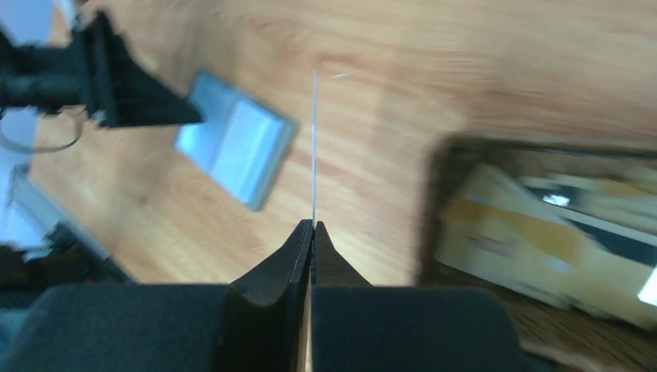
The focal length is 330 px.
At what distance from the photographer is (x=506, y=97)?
0.24 meters

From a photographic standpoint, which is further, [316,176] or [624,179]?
[316,176]

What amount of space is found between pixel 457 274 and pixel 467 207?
5.4cm

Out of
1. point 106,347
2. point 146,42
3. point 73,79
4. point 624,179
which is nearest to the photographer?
point 106,347

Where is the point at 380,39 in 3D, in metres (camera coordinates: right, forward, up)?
(0.048, 0.287, 0.125)

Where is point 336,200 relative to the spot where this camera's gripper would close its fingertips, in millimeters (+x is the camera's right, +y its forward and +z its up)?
(17, 164, 4)

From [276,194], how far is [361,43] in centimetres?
16.8

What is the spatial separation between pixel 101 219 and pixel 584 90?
60.8 centimetres

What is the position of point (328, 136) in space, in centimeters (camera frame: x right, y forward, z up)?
(0.3, 31.5, 4.5)

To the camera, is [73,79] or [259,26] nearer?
[73,79]

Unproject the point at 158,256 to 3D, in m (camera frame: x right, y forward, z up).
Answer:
(-0.225, 0.447, -0.098)

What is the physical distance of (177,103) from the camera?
32.4 centimetres

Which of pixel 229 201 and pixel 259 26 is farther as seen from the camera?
pixel 229 201

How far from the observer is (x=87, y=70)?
287 mm

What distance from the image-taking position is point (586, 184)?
8.55 inches

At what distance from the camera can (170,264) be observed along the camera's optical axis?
0.43m

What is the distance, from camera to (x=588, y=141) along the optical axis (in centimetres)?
21.9

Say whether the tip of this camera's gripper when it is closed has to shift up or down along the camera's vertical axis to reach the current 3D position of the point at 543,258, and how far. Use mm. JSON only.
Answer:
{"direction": "down", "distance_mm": 31}

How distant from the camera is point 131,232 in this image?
47.5 centimetres

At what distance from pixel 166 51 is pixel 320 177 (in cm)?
27.7

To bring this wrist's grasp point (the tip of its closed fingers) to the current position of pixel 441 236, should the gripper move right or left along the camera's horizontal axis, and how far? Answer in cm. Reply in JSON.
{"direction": "right", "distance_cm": 9.8}

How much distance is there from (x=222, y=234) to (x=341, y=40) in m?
0.25

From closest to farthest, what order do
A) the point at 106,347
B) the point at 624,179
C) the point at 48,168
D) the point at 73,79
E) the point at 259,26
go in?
the point at 106,347
the point at 624,179
the point at 73,79
the point at 259,26
the point at 48,168

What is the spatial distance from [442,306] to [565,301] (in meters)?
0.25

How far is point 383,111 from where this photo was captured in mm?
287

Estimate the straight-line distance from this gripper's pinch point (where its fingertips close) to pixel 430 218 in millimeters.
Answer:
151

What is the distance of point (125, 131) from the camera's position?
474mm
